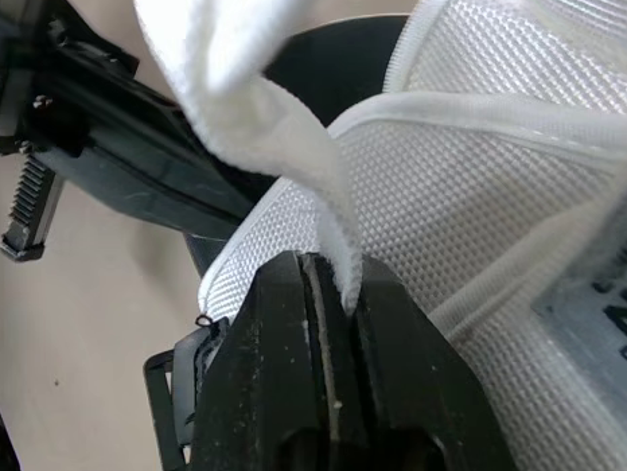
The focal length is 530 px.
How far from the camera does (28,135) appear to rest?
132 mm

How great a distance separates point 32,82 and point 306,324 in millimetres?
104

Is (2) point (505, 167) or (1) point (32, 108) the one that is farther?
(1) point (32, 108)

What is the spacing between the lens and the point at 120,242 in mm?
212

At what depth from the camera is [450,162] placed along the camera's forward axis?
0.10 m

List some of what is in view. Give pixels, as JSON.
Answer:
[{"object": "white strap", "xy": [233, 38]}]

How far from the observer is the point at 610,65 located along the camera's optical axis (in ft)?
0.29

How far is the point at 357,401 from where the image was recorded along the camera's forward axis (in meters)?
0.06

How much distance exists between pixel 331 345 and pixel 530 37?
6.8 centimetres

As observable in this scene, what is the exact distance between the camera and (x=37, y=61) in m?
0.12

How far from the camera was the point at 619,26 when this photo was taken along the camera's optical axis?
8.9cm

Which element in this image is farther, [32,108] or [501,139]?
[32,108]

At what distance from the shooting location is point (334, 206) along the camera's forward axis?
89 mm

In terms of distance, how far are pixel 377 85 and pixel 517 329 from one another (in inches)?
2.94

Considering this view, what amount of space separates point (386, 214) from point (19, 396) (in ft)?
0.80

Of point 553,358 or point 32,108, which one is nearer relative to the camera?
point 553,358

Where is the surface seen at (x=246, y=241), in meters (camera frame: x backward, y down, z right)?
(-0.118, 0.001, -0.015)

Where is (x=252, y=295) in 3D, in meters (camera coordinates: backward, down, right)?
(-0.075, 0.008, -0.009)
